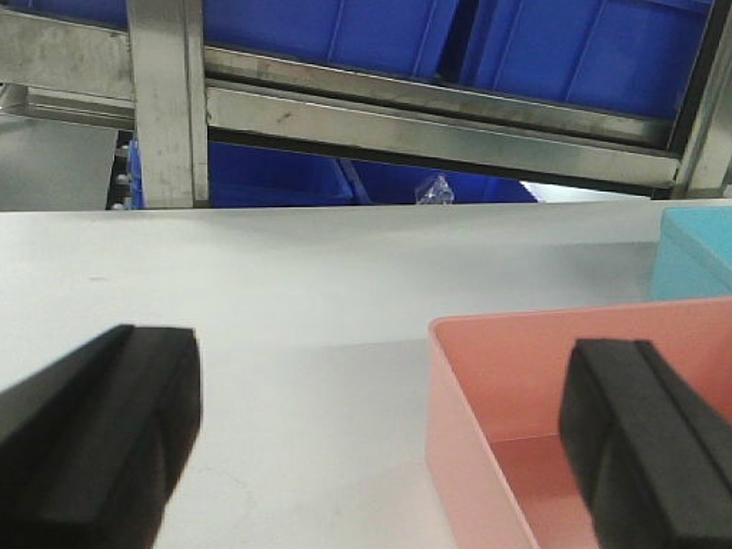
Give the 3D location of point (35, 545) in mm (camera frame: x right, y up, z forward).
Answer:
(-34, -28, 76)

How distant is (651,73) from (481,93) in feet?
0.716

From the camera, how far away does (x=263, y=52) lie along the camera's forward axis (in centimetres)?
70.0

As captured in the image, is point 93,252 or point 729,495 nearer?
point 729,495

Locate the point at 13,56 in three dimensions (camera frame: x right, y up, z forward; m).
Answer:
(-0.315, 0.195, 0.630)

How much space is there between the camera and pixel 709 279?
544 mm

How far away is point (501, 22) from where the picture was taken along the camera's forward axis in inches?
30.14

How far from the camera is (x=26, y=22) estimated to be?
62.1cm

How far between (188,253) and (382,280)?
177 millimetres

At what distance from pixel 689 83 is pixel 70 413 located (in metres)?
0.843

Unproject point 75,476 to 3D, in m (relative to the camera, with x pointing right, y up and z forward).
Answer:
(-0.032, -0.022, 0.080)

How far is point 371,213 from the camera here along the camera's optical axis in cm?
77.2

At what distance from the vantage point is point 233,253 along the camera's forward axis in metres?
0.649

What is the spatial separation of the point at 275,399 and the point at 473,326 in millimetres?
160

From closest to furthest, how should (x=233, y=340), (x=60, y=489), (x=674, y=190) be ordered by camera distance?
(x=60, y=489) < (x=233, y=340) < (x=674, y=190)

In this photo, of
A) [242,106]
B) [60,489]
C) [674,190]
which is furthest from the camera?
[674,190]

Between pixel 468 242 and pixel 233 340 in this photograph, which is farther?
pixel 468 242

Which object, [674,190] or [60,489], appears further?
[674,190]

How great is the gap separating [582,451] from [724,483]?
26 millimetres

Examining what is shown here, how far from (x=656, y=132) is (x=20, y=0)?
2.286 feet

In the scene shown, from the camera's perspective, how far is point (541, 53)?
79.1cm

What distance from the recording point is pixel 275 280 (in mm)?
621

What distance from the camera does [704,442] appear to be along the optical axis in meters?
0.088
